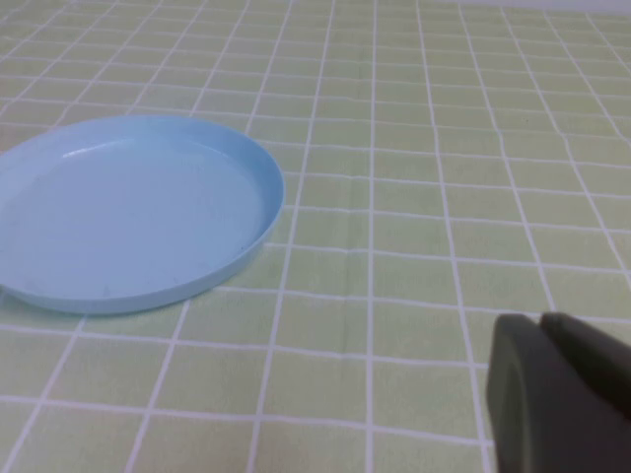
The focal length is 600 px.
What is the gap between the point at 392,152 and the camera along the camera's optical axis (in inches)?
17.67

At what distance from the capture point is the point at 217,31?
0.622m

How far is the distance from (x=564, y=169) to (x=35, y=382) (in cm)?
36.9

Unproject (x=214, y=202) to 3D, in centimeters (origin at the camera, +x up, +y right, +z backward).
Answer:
(3.0, -6.4, -38.6)

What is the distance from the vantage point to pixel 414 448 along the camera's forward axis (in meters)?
0.258

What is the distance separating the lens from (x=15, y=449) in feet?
0.825

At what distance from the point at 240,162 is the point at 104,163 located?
94 mm

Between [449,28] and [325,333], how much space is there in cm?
46.9

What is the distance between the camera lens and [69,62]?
1.801 feet

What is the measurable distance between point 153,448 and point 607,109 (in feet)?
1.508

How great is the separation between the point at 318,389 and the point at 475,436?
7.2 centimetres

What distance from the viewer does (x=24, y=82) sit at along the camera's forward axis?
51.6cm

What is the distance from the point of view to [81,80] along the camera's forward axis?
1.711 feet

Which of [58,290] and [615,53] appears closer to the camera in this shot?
[58,290]

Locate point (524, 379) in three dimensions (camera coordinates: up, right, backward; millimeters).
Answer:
(-19, 30, -86)

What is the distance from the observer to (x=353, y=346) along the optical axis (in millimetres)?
301

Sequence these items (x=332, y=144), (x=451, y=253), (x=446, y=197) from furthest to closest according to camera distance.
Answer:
1. (x=332, y=144)
2. (x=446, y=197)
3. (x=451, y=253)

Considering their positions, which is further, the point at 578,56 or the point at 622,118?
the point at 578,56

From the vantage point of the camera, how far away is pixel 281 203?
36.7 cm

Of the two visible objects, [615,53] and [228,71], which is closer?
[228,71]

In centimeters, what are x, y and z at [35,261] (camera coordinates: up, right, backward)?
(-0.7, -15.6, -33.8)

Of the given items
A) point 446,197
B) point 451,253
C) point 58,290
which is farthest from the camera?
point 446,197

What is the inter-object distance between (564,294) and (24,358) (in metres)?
0.284
